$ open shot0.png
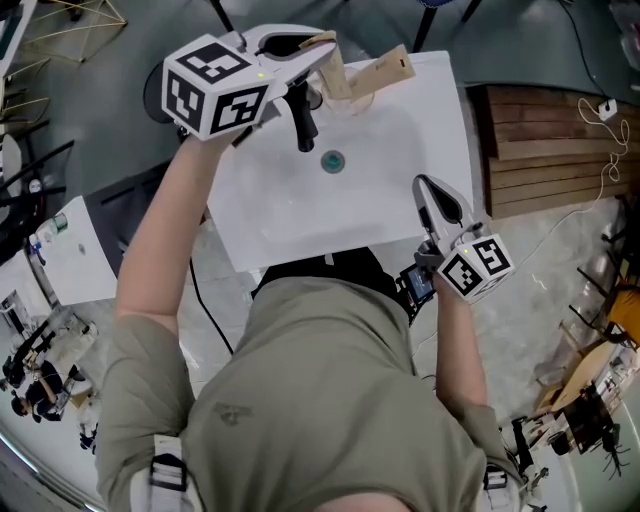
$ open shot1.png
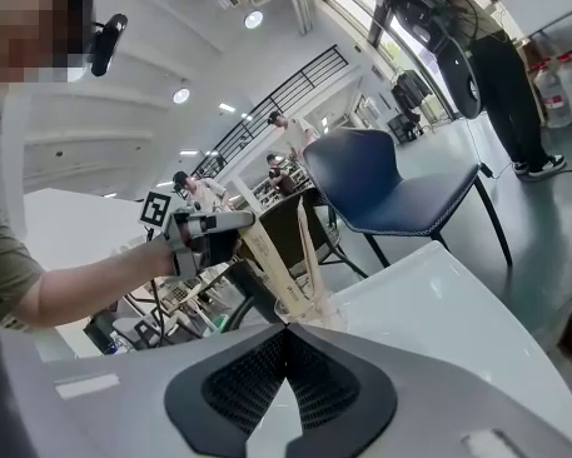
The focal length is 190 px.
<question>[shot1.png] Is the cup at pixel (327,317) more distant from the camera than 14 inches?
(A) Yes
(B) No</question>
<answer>(B) No</answer>
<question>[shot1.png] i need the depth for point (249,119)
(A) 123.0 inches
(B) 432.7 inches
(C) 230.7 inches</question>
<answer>(C) 230.7 inches</answer>
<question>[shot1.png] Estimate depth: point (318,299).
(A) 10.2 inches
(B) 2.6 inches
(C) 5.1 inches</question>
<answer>(A) 10.2 inches</answer>
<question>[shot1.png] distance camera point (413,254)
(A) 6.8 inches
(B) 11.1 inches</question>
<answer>(B) 11.1 inches</answer>
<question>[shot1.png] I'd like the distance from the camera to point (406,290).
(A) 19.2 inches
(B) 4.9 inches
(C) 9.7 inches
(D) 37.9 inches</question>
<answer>(C) 9.7 inches</answer>
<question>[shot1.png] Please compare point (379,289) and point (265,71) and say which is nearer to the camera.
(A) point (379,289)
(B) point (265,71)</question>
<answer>(A) point (379,289)</answer>
